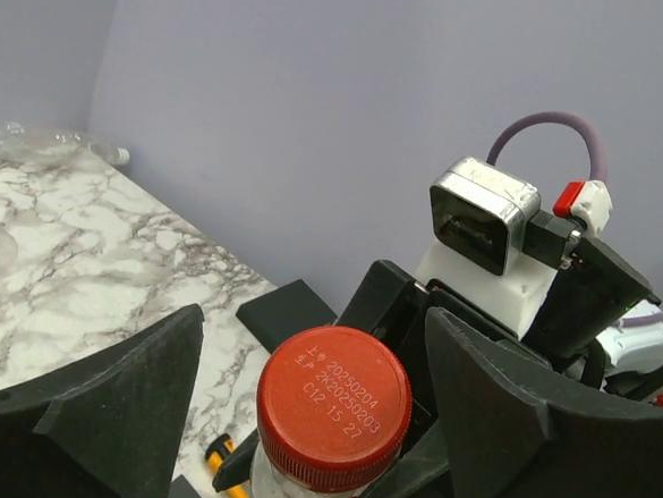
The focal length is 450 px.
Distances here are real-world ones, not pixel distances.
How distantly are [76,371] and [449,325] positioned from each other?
0.091m

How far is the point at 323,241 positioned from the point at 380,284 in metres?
0.575

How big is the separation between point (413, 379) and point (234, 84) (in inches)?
25.66

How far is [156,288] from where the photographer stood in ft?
2.159

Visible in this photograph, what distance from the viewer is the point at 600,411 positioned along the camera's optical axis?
2.53 inches

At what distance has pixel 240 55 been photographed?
713 millimetres

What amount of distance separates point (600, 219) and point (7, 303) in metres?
0.607

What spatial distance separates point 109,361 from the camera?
9.5cm

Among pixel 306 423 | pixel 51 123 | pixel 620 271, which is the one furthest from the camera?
pixel 51 123

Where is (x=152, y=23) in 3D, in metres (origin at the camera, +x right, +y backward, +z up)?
(-0.298, -0.743, 0.375)

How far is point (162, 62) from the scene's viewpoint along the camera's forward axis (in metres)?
0.763

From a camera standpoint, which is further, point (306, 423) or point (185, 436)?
point (185, 436)

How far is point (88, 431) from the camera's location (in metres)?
0.078

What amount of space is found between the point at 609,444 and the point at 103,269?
68.6cm

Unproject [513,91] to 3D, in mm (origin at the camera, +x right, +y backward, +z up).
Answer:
(248, -604, 214)

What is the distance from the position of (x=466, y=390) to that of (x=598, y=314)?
16.8cm

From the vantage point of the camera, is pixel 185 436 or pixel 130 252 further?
pixel 130 252

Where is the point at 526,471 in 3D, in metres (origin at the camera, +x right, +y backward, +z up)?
(0.032, -0.071, -0.037)

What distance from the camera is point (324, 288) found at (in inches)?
32.19

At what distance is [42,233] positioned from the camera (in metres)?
0.628

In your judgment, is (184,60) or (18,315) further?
(184,60)

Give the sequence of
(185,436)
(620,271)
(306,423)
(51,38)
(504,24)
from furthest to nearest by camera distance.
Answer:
(51,38)
(504,24)
(185,436)
(620,271)
(306,423)

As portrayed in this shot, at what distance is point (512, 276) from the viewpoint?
19.7 centimetres
